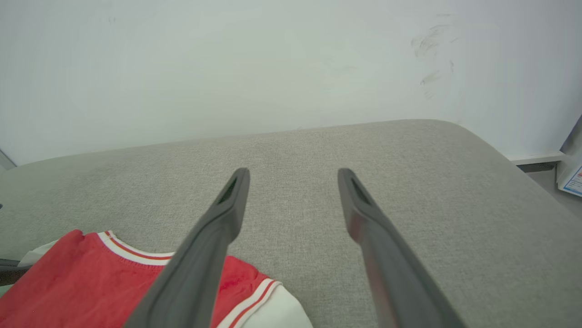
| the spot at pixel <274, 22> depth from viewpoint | 49.9 cm |
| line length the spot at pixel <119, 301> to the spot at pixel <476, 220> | 37.8 cm |
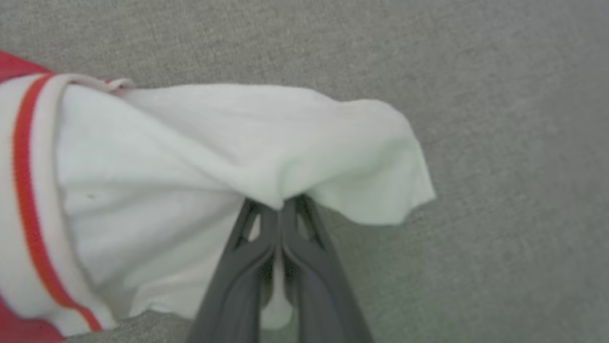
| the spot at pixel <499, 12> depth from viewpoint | 19.0 cm |
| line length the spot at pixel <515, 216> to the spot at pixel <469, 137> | 3.7 cm |
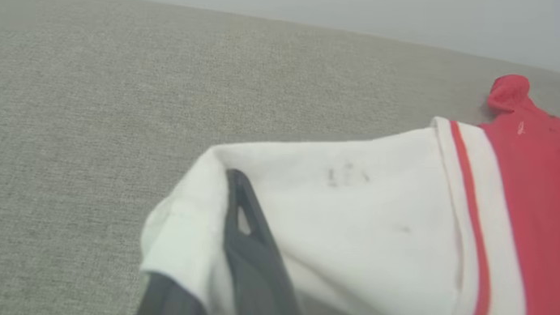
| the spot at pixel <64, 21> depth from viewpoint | 33.7 cm |
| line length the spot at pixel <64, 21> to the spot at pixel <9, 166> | 19.0 cm |
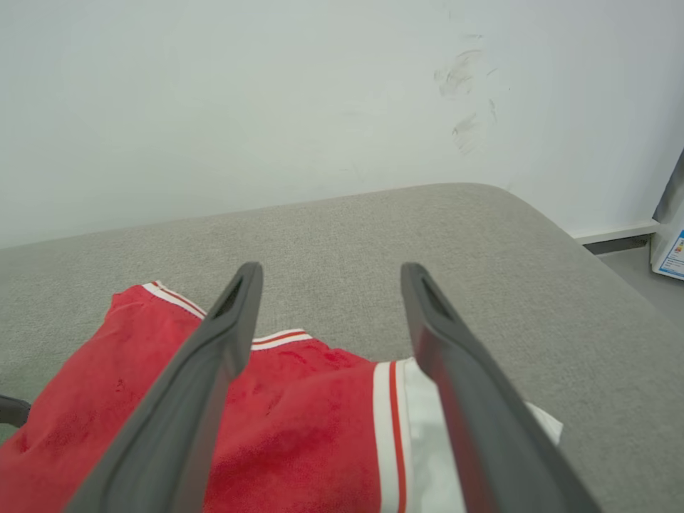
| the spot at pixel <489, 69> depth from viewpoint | 59.4 cm |
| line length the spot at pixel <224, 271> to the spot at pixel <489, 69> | 55.7 cm |
